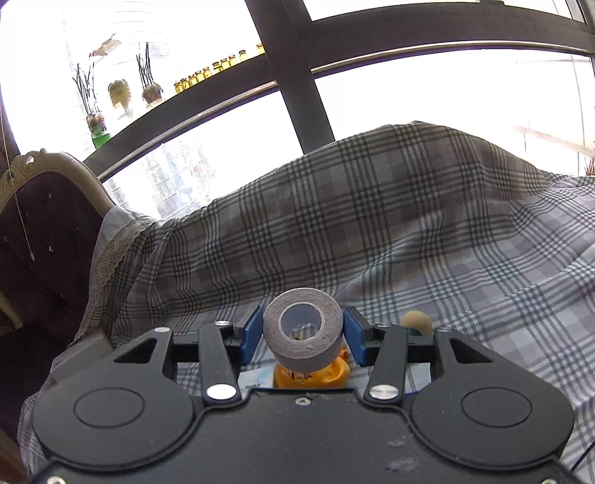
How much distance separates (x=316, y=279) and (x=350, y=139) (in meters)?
0.248

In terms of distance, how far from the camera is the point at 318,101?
0.484 m

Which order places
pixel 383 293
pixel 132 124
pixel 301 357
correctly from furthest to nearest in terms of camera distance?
pixel 132 124
pixel 383 293
pixel 301 357

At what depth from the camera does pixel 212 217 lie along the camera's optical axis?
0.516 meters

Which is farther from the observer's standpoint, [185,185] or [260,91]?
[185,185]

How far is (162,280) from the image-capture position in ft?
1.783

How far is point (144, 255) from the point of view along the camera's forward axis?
53.8 centimetres

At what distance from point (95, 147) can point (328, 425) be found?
85.4 cm

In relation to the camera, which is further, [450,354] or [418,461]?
[450,354]

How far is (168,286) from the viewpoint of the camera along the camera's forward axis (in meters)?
0.548

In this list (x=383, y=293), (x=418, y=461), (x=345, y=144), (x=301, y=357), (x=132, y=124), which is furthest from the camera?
(x=132, y=124)

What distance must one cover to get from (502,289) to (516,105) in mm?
577

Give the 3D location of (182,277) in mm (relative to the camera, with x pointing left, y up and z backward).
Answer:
(256, -67, -539)

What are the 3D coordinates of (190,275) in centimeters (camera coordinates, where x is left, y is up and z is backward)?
(23.0, -6.1, -52.8)

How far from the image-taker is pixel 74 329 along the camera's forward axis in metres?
0.517

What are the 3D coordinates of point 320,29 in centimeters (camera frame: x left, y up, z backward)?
(-3.3, 44.5, -44.8)

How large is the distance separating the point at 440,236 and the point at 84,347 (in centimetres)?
77.1

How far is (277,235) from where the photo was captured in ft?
1.564

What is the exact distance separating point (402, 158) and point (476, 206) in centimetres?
15.0

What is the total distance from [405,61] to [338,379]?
66.0 cm

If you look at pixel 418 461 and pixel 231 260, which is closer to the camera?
pixel 418 461

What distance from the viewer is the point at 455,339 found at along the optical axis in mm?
79

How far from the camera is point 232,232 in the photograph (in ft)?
1.620
